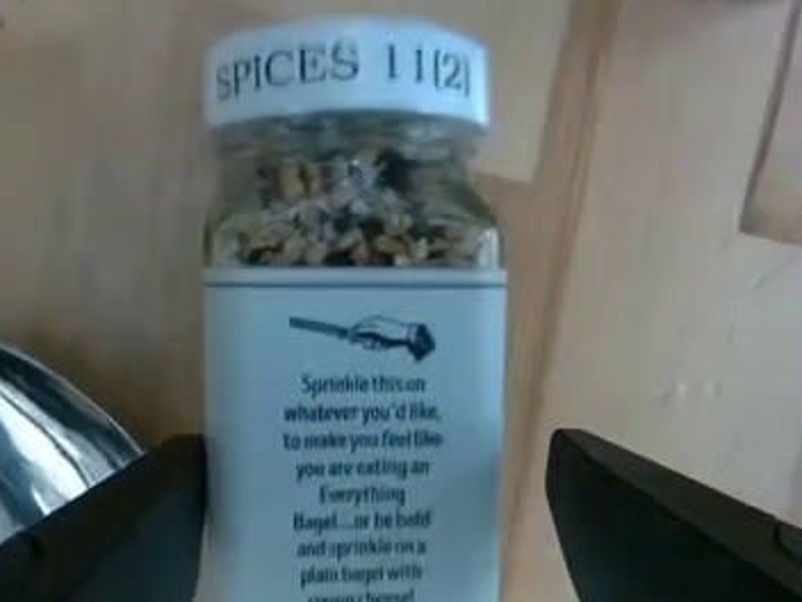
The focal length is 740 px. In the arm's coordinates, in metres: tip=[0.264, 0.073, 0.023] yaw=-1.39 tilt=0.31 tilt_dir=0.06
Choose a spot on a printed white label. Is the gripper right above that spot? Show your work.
Printed white label: at (354, 372)
Where the gripper would land: (395, 472)
Error right in the image ≈ -0.006 m
Error up in the image ≈ 0.015 m
Image right, in the arm's axes = (cos(yaw), sin(yaw)) = (cos(-1.39), sin(-1.39)) = (0.180, -0.984)
Image up, in the arm's axes = (-sin(yaw), cos(yaw)) = (0.984, 0.180)
Move = error right * image right + error up * image up = -0.006 * (0.180, -0.984) + 0.015 * (0.984, 0.180) = (0.014, 0.009) m
New position = tip + move = (0.264, 0.073) + (0.014, 0.009) = (0.278, 0.082) m
Length of the move = sqrt(0.014^2 + 0.009^2) = 0.017 m
Lined up (within 0.02 m)? 0.017 < 0.02, so yes
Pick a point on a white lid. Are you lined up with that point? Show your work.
White lid: at (354, 62)
Where the gripper would land: (395, 472)
Error right in the image ≈ -0.007 m
Error up in the image ≈ 0.055 m
Image right, in the arm's axes = (cos(yaw), sin(yaw)) = (cos(-1.39), sin(-1.39)) = (0.180, -0.984)
Image up, in the arm's axes = (-sin(yaw), cos(yaw)) = (0.984, 0.180)
Move = error right * image right + error up * image up = -0.007 * (0.180, -0.984) + 0.055 * (0.984, 0.180) = (0.053, 0.017) m
New position = tip + move = (0.264, 0.073) + (0.053, 0.017) = (0.317, 0.090) m
Length of the move = sqrt(0.053^2 + 0.017^2) = 0.056 m
Lined up (within 0.02 m)? 0.056 >= 0.02, so no
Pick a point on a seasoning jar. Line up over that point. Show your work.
Seasoning jar: at (354, 258)
Where the gripper would land: (395, 472)
Error right in the image ≈ -0.007 m
Error up in the image ≈ 0.031 m
Image right, in the arm's axes = (cos(yaw), sin(yaw)) = (cos(-1.39), sin(-1.39)) = (0.180, -0.984)
Image up, in the arm's axes = (-sin(yaw), cos(yaw)) = (0.984, 0.180)
Move = error right * image right + error up * image up = -0.007 * (0.180, -0.984) + 0.031 * (0.984, 0.180) = (0.029, 0.012) m
New position = tip + move = (0.264, 0.073) + (0.029, 0.012) = (0.293, 0.085) m
Length of the move = sqrt(0.029^2 + 0.012^2) = 0.031 m
Already lined up (within 0.02 m)? 0.031 >= 0.02, so no
